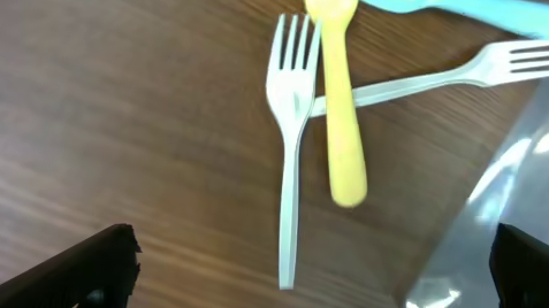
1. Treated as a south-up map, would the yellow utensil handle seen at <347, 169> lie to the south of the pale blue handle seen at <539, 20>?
no
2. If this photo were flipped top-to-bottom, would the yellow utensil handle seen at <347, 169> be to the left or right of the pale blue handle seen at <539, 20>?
left
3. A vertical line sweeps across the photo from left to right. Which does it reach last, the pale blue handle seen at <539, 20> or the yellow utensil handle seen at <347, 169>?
the pale blue handle
